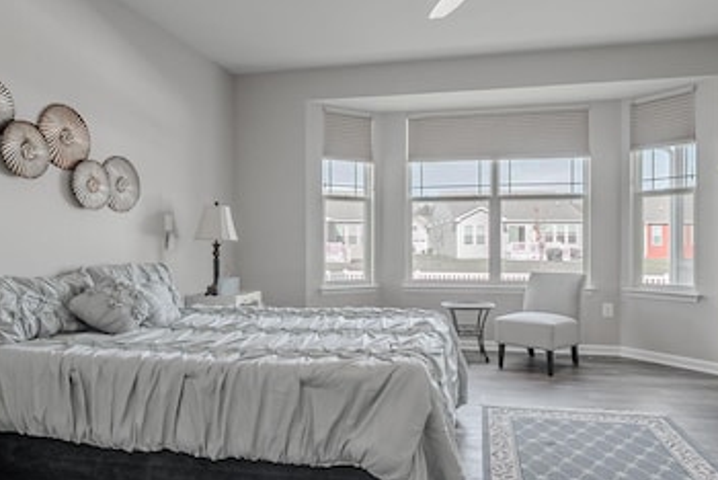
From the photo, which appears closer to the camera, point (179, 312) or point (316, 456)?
point (316, 456)

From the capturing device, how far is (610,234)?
5283mm

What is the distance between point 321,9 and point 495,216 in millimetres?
2841

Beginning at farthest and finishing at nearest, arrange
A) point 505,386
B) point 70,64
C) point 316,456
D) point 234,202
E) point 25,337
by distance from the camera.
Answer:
point 234,202 → point 505,386 → point 70,64 → point 25,337 → point 316,456

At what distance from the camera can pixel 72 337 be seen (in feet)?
9.38

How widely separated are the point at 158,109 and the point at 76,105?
88cm

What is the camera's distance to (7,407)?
2.43 m

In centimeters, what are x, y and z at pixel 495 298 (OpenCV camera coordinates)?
(146, 62, 558)

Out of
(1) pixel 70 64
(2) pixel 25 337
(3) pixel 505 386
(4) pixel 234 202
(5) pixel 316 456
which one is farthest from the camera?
(4) pixel 234 202

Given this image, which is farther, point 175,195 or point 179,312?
point 175,195

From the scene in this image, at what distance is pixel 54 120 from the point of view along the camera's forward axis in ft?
10.9

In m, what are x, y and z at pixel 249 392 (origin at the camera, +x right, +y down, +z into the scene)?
(-0.46, 0.64, 2.22)

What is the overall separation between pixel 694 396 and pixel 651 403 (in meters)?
0.42

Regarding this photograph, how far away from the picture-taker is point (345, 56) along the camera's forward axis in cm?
500

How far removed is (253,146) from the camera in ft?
18.3

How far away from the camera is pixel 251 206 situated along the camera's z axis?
5.60m

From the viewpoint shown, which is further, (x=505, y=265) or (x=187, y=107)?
(x=505, y=265)

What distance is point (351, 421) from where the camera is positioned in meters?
2.14

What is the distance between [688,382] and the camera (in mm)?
4223

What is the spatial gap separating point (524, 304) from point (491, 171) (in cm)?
147

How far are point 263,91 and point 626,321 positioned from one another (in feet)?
14.4

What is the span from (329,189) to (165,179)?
70.0 inches

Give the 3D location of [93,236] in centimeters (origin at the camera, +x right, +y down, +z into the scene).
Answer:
(-181, -2, 365)
